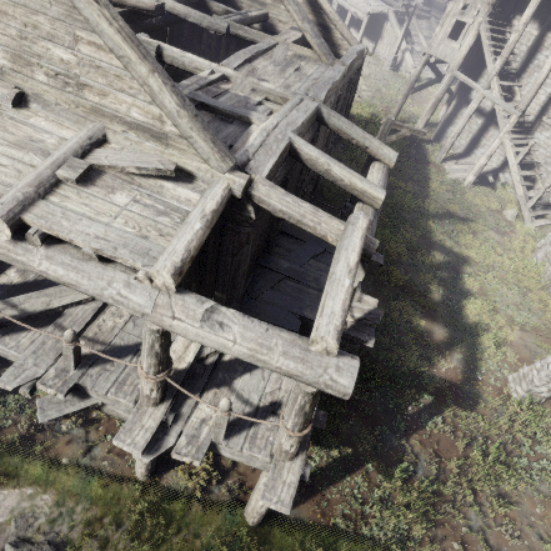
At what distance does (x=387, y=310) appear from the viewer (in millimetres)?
13775

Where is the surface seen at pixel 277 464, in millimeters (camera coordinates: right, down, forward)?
(54, 3084, 6586)

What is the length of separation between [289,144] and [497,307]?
420 inches

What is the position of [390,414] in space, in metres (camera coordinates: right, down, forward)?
(3.19, 3.81, 10.95)

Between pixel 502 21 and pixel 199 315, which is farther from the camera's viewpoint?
pixel 502 21

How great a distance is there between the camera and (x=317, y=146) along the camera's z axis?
527 inches

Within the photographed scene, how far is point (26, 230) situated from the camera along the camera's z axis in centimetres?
574

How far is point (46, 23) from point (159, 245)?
12.3 feet

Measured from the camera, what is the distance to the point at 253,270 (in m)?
9.40

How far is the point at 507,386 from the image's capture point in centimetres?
1212

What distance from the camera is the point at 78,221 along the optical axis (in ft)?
18.4

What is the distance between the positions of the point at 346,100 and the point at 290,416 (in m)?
14.3

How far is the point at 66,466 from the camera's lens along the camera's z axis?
830 centimetres

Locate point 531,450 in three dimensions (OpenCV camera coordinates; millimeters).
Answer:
(6943, 4724, 10614)

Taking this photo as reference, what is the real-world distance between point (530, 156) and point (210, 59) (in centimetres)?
1717

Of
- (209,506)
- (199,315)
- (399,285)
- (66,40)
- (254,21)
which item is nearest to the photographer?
(199,315)

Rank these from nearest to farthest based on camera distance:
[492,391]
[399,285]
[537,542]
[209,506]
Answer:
[209,506] → [537,542] → [492,391] → [399,285]

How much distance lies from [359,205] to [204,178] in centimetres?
377

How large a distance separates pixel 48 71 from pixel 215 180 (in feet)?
10.3

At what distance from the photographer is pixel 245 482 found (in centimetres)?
894

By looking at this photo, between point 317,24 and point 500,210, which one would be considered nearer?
point 317,24

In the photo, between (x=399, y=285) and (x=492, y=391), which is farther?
(x=399, y=285)

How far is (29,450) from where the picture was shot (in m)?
8.47
